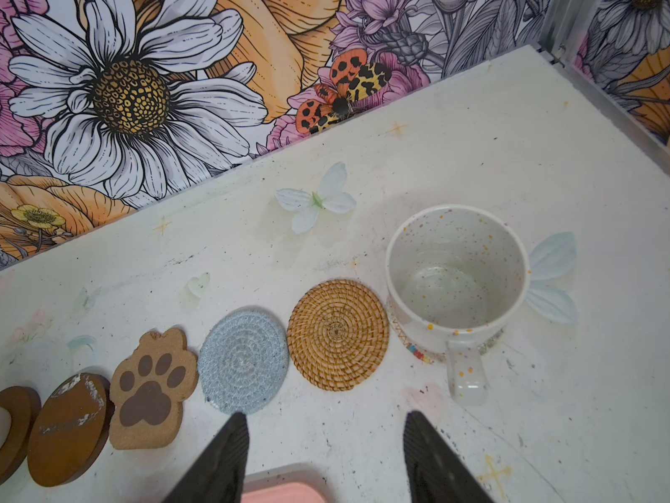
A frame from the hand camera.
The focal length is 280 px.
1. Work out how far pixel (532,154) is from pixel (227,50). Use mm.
374 mm.
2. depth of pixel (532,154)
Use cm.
32.9 cm.
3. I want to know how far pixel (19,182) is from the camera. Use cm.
40.5 cm.
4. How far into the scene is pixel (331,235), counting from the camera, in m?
0.347 m.
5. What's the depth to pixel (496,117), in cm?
36.3 cm.
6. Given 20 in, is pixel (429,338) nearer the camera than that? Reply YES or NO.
YES.
